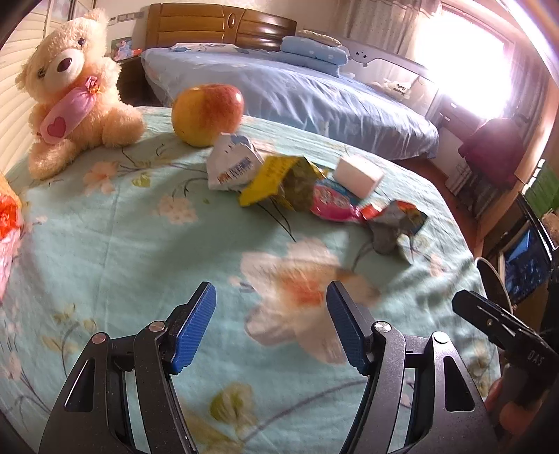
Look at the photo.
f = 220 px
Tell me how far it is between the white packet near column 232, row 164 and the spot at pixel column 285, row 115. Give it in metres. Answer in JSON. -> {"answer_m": 0.273}
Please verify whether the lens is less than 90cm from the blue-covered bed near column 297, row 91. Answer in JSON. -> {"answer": true}
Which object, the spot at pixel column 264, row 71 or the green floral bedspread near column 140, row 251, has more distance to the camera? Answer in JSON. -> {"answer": "spot at pixel column 264, row 71"}
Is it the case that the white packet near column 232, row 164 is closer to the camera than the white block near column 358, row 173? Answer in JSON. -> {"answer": true}
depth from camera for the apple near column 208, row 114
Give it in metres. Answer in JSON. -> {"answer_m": 0.206}
